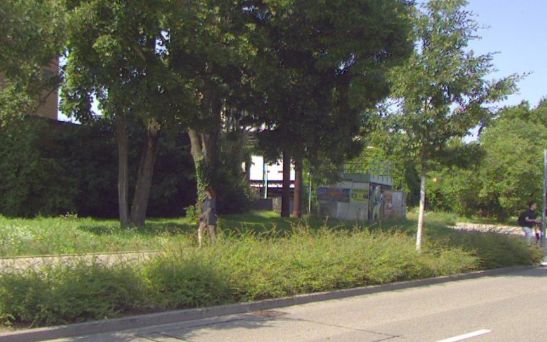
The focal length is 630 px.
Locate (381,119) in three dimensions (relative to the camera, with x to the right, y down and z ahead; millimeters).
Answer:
(2561, -1175, 15593)

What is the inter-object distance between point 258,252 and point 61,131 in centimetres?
2058

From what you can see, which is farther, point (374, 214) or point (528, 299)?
point (374, 214)

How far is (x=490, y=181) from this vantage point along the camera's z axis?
1927 inches

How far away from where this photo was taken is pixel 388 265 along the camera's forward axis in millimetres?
12328

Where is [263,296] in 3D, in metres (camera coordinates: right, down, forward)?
(-0.17, 1.96, 10.16)

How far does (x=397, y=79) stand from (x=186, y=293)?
9179mm

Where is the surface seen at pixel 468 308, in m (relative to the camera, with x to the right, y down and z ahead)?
(2.99, 2.06, 10.02)

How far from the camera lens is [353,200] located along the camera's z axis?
32481 millimetres

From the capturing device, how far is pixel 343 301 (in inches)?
415

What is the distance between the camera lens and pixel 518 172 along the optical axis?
161ft

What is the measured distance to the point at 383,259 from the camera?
41.2 ft

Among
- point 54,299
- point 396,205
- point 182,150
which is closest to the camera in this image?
point 54,299

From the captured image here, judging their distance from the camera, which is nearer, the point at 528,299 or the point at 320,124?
the point at 528,299

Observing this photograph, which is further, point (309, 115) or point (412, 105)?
point (309, 115)

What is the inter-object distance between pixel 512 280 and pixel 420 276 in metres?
2.36

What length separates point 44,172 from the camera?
83.2 ft

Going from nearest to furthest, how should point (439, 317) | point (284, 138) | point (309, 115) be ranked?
point (439, 317) < point (309, 115) < point (284, 138)

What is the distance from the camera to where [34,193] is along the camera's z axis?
86.9ft

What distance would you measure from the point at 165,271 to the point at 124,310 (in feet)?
3.20

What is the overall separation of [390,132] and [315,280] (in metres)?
5.48

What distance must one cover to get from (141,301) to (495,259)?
10606 mm

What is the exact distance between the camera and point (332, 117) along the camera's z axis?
2008 cm
